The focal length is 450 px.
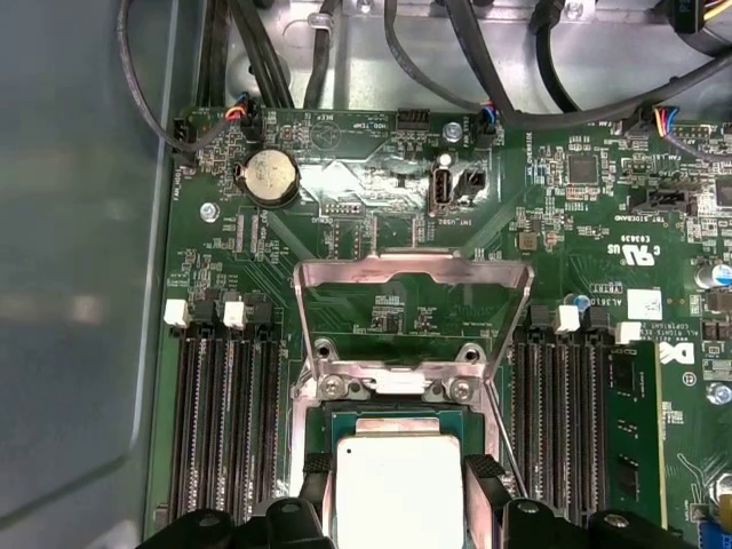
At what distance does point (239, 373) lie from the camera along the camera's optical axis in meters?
0.17

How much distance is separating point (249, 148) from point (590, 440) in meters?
0.17

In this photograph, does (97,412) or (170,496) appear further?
(170,496)

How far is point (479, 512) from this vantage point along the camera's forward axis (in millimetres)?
126

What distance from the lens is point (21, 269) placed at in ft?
0.35

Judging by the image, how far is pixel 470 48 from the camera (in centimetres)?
13.4

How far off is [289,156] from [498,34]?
0.363 feet

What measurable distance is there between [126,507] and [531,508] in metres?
0.13

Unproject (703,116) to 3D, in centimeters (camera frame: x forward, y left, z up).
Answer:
(19.4, -14.6, 7.1)

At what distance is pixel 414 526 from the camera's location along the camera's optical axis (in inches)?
5.55

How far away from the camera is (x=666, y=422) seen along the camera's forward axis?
0.17 metres

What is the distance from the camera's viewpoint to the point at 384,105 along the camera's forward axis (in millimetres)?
197

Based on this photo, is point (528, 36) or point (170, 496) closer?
point (170, 496)

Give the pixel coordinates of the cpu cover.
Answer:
(412,270)

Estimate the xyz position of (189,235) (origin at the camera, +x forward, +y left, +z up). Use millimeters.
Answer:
(176, 69, 18)

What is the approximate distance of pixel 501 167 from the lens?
179 mm

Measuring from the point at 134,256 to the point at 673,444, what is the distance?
0.21m

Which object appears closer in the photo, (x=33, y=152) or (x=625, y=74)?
(x=33, y=152)
